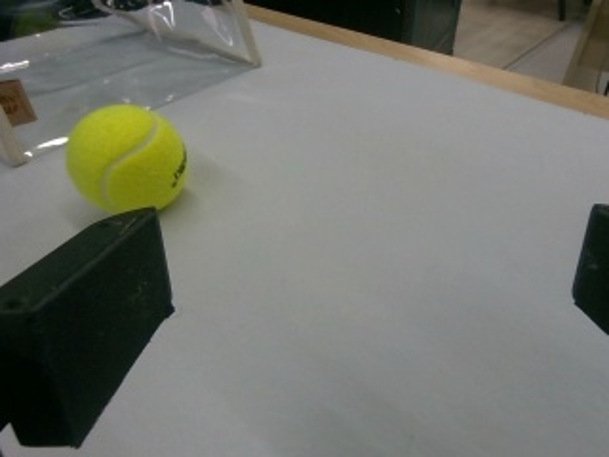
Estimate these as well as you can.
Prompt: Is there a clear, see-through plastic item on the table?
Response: Yes, a clear plastic item is on the table at the upper left.

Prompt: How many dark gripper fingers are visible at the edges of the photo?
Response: Two gripper fingers

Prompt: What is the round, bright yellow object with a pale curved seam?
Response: It is a tennis ball.

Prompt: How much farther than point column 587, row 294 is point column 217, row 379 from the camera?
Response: roughly 10.5 centimetres

